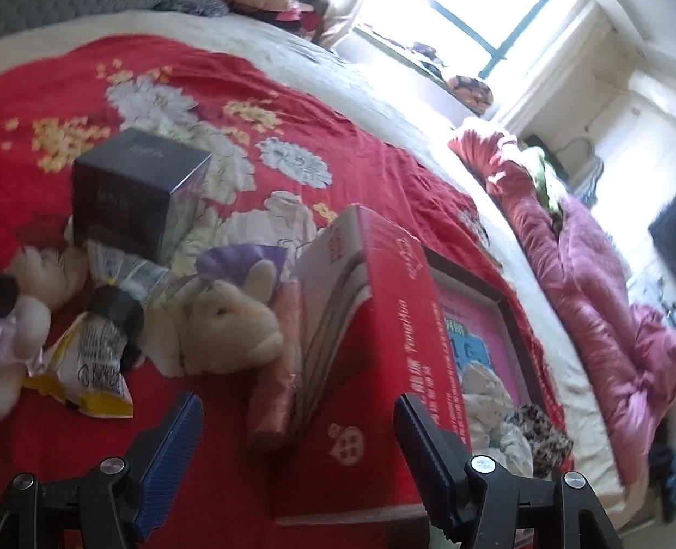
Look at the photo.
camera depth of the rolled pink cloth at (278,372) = 15.9 cm
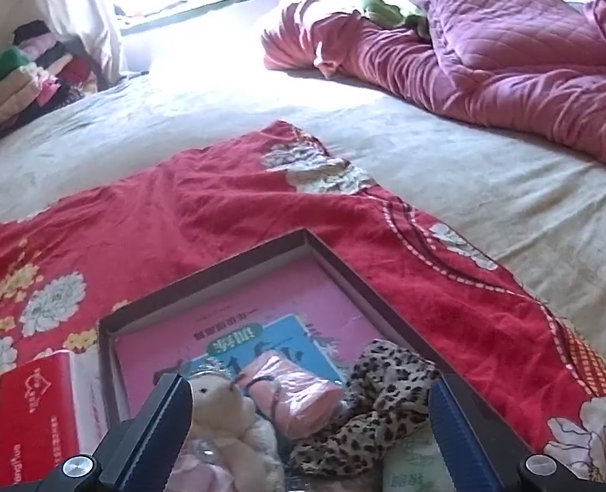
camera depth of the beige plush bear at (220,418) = 21.1 cm
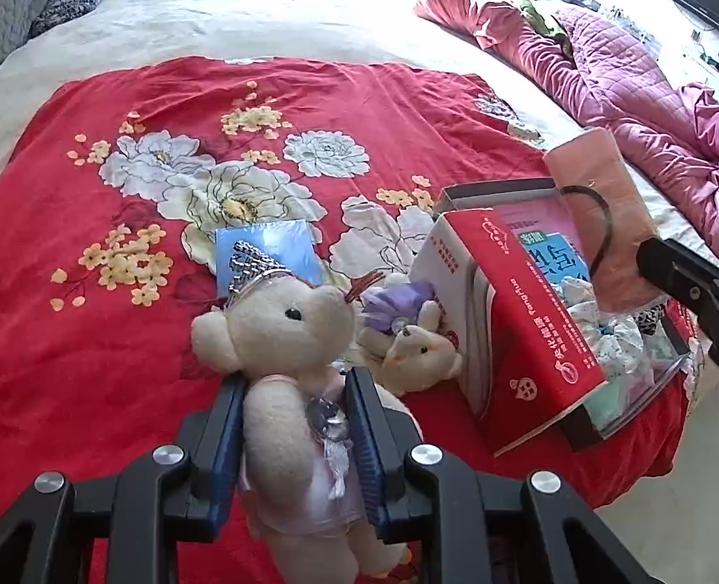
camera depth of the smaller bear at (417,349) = 28.6 cm
